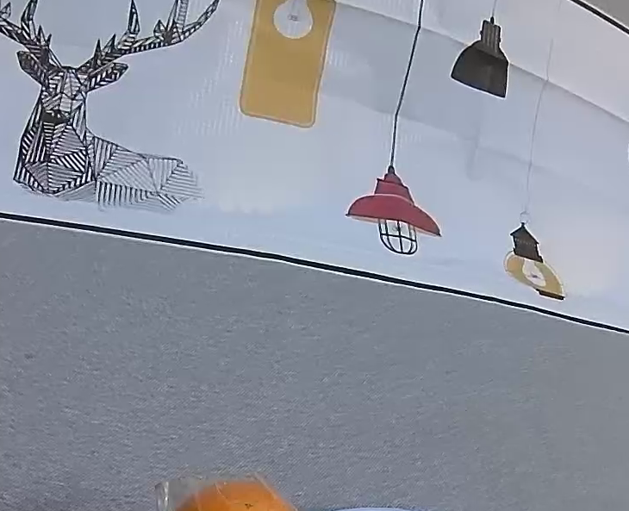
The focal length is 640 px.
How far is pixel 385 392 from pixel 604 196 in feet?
1.217

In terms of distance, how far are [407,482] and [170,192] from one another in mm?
240

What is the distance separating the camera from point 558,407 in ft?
1.356

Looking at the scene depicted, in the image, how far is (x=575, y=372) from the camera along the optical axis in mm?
454

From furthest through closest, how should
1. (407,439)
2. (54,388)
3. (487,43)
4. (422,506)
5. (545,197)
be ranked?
(545,197)
(487,43)
(407,439)
(422,506)
(54,388)

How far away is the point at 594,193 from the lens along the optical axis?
1.932ft

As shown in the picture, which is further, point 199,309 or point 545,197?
point 545,197

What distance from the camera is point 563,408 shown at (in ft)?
1.359

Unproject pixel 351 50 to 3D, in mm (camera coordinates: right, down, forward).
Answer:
(32, -164, 491)

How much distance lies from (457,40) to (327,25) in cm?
11.3

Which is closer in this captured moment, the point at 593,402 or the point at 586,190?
the point at 593,402

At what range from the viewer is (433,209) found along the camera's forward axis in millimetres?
512

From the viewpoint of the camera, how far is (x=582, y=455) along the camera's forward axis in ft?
1.265

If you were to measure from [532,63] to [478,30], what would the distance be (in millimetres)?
63

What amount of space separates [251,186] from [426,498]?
247mm

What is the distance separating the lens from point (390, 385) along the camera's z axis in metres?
0.366

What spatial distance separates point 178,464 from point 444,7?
41.8cm

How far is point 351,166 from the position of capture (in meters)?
0.492

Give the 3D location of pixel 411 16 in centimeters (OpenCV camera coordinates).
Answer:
(8.1, -19.7, 49.6)

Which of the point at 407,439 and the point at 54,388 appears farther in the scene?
the point at 407,439

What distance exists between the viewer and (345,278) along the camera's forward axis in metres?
0.425

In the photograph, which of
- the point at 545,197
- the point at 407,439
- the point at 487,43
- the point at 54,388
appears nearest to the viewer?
the point at 54,388

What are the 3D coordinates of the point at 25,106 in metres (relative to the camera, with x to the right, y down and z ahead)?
(-0.196, -0.111, 0.408)
